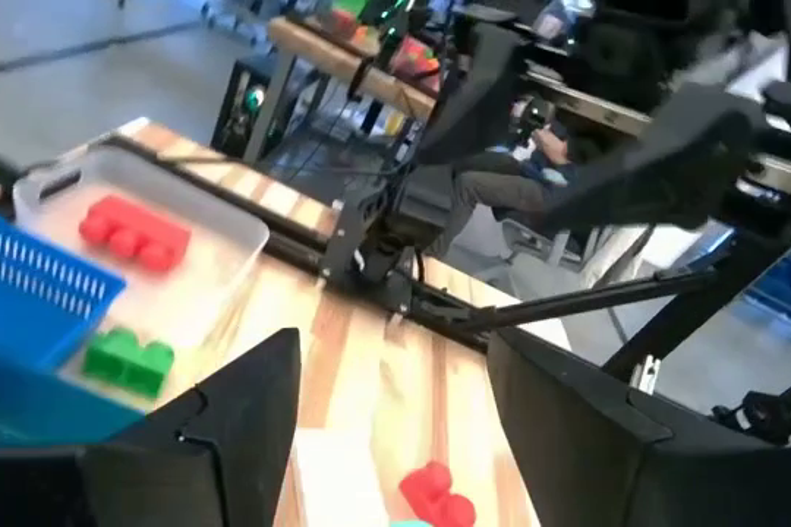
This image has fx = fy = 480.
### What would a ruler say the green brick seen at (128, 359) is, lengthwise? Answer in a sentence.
That's around 64 millimetres.

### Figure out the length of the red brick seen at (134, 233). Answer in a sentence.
I'd put the red brick seen at (134, 233) at 103 millimetres.

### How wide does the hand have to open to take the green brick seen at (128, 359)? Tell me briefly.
42 millimetres wide.

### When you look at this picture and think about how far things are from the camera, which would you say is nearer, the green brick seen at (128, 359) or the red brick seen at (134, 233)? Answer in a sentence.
The green brick is the nearer one.

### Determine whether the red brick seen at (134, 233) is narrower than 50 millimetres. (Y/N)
N

